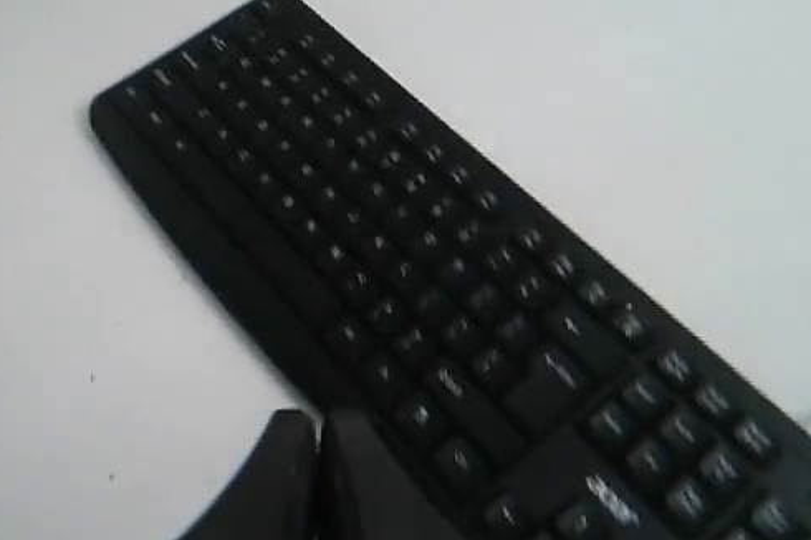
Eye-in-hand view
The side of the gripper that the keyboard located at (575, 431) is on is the right.
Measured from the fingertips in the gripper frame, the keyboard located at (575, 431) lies 11.0 cm to the right, 10.0 cm down and 19.0 cm forward.
